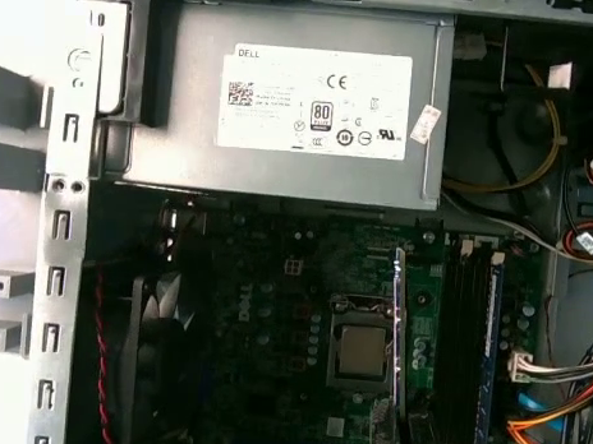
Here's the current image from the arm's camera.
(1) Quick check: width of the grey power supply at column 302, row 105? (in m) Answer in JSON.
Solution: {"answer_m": 0.078}
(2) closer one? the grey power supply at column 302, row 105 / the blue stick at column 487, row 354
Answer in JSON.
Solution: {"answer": "grey power supply"}
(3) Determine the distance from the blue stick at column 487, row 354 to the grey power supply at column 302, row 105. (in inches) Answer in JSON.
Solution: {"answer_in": 8.1}
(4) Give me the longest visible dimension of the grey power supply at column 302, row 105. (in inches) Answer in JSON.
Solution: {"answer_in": 4.7}
